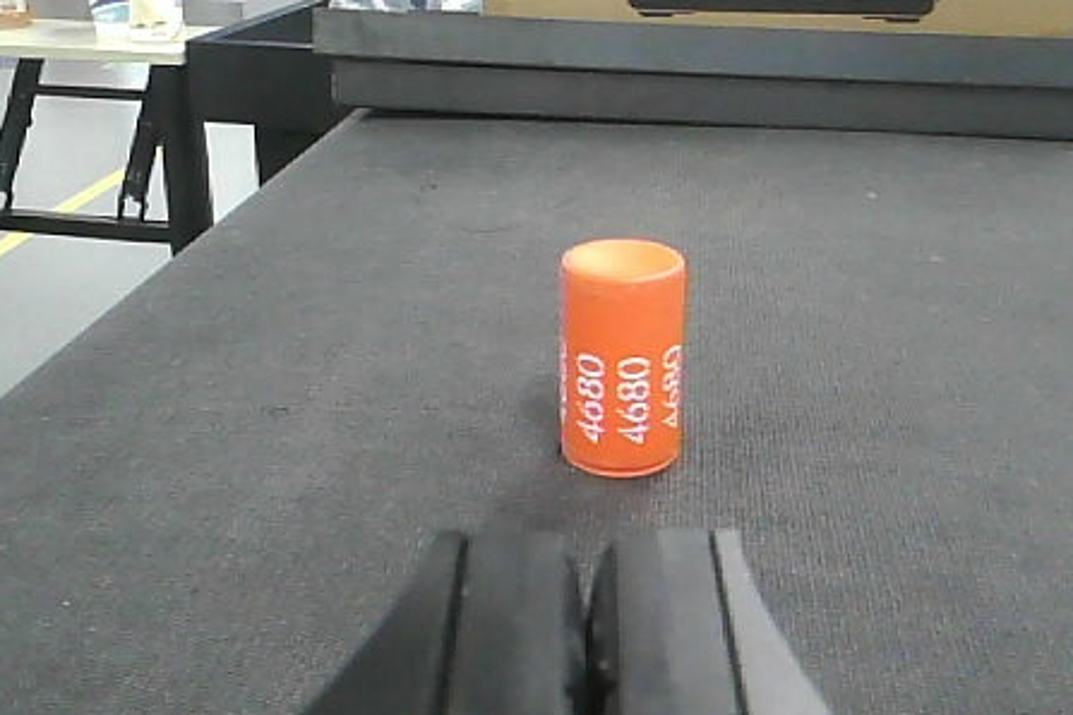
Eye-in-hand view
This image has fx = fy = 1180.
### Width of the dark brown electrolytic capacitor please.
This photo doesn't show any dark brown electrolytic capacitor.

### If you measured the upright orange capacitor with a tape, what would you get along its longest side?
The physical length of the upright orange capacitor comes to roughly 3.5in.

